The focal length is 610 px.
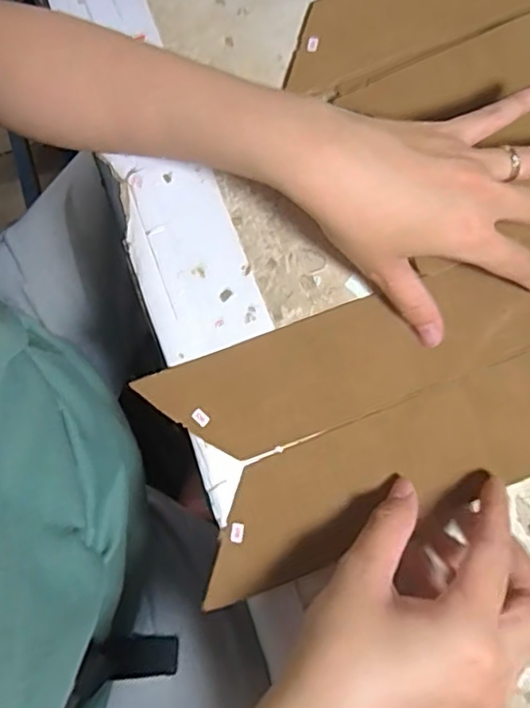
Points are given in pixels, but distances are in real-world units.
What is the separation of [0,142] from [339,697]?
116.6cm

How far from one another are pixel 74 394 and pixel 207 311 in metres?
0.127

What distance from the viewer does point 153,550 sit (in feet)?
1.680

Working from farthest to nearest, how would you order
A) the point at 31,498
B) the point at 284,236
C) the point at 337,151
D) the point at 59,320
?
the point at 59,320 > the point at 284,236 > the point at 31,498 > the point at 337,151

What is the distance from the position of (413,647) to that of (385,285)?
0.146 meters

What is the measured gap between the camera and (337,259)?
0.338 metres

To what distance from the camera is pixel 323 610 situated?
280 millimetres

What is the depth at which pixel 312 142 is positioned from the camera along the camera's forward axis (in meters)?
0.259

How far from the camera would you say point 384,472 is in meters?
0.334

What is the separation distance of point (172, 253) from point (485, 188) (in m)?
0.160

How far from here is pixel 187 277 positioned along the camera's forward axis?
33.3 cm

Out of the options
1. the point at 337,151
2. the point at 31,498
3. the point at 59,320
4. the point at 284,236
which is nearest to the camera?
the point at 337,151

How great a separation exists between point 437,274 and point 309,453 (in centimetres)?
11.3

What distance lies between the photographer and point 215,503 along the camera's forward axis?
327 mm

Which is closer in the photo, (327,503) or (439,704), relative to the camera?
(439,704)

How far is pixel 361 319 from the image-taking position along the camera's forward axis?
33.7 cm

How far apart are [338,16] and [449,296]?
0.564 ft

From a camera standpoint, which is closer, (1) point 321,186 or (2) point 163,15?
(1) point 321,186

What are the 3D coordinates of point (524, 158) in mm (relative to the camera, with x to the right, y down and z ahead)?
(123, -95, 293)

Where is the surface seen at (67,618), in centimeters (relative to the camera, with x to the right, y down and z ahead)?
(-8.6, 10.9, 28.8)

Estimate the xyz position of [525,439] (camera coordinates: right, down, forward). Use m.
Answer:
(0.129, 0.038, 0.344)

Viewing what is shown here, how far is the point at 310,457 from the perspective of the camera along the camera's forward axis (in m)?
0.331
